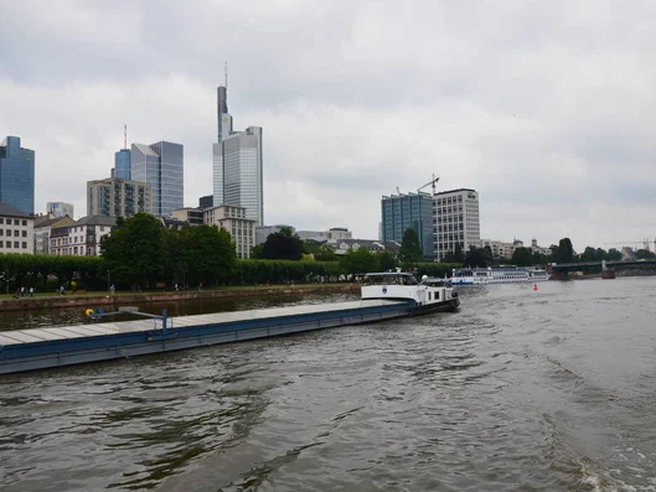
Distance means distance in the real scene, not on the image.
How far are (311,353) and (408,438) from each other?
14383 mm

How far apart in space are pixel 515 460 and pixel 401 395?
647cm

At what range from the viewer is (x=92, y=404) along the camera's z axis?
57.5 feet

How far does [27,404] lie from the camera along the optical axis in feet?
57.4

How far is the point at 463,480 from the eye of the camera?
11018 millimetres

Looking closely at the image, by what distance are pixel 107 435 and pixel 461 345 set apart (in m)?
22.8

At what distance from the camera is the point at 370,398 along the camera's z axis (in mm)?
17919

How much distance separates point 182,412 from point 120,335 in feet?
35.4

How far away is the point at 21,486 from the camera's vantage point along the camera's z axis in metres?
10.9

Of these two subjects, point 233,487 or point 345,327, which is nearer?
point 233,487

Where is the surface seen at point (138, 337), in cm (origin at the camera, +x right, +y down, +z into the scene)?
(-1036, 503, 2606)

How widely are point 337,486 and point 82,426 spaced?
9.08m

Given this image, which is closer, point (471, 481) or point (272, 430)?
point (471, 481)

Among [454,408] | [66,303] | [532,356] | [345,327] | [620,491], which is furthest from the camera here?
[66,303]

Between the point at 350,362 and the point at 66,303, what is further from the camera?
the point at 66,303

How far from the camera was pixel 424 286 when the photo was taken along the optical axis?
52398 millimetres

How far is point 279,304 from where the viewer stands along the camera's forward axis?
242 feet

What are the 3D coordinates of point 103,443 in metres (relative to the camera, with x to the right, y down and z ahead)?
(-6.35, 5.59, 13.49)

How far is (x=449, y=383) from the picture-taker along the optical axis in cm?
2036

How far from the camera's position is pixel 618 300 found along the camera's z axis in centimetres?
7191

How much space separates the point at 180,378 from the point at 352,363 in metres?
8.54

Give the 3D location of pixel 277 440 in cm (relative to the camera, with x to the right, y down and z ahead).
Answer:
(-144, 553, 1361)

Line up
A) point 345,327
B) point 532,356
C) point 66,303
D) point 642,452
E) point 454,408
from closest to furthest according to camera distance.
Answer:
point 642,452
point 454,408
point 532,356
point 345,327
point 66,303
